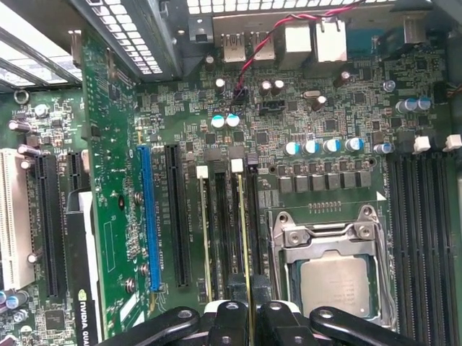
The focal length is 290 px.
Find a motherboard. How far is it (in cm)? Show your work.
Position in the image: (191, 192)
Opposite edges: (24, 189), (453, 189)
Span in the image = 453 - 24 = 429 px
Actual span ~ 28.0 cm
Distance = focal length * actual span / span in the image = 290 * 28.0 / 429 = 18.9 cm
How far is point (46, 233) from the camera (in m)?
0.178
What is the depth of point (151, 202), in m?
0.182
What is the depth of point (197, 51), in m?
0.176
